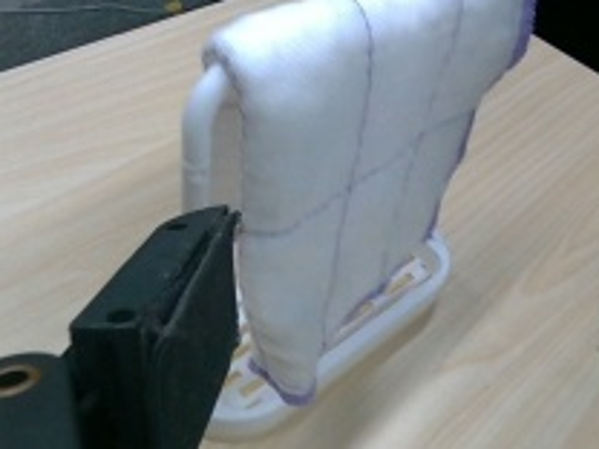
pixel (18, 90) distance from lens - 42.6 cm
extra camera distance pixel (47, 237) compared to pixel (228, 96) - 19.1 cm
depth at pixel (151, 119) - 42.2 cm
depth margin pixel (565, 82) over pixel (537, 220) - 11.4 cm
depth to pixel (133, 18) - 158.7 cm
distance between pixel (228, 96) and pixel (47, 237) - 22.6 cm
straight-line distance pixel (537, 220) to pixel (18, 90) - 35.1 cm
